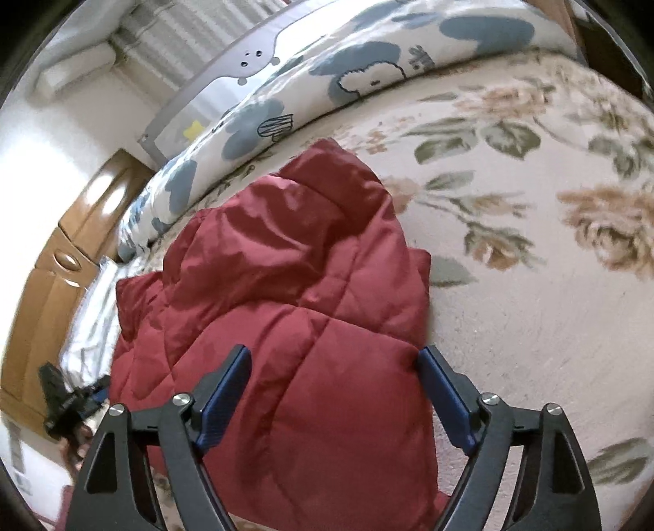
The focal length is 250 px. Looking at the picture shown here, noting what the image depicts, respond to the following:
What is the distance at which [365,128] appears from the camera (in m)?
0.395

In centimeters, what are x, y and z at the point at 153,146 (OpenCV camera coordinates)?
(-122.2, -91.2, 122.1)

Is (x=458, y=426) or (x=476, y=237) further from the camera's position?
(x=476, y=237)

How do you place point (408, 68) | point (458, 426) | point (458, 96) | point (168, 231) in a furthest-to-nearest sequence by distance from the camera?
point (168, 231) → point (408, 68) → point (458, 96) → point (458, 426)

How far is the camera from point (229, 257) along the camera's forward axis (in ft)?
0.573

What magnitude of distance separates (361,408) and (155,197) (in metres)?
1.087

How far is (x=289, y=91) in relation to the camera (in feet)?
1.651

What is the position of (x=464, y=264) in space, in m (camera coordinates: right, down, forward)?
(0.111, -0.012, 0.190)

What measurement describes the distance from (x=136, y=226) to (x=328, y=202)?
3.705 ft

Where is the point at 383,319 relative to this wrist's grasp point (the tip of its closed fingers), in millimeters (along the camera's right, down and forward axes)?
(27, -14, 6)

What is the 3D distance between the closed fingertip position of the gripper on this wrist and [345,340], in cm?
0.8

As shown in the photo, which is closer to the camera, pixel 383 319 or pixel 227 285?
pixel 383 319

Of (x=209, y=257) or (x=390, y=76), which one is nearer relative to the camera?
(x=209, y=257)

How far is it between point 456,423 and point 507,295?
0.423ft

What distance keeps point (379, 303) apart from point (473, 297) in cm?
8.9

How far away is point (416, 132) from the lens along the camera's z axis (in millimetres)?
315

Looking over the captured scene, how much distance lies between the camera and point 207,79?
3.044 feet

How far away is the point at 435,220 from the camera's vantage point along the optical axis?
0.745 ft

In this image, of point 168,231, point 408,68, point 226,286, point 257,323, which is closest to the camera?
point 257,323

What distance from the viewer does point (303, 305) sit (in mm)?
159

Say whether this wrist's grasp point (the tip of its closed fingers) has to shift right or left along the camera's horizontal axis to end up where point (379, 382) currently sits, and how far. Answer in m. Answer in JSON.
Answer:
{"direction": "right", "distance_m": 0.023}

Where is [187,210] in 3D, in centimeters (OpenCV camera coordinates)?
(-52.1, -24.6, 77.2)

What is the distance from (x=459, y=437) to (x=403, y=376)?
52mm

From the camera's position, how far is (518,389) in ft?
0.392

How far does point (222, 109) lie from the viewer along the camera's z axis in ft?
3.609

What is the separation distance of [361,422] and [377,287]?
0.250 feet

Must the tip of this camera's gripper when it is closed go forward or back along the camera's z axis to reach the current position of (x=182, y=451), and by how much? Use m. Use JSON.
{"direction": "back", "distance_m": 0.082}
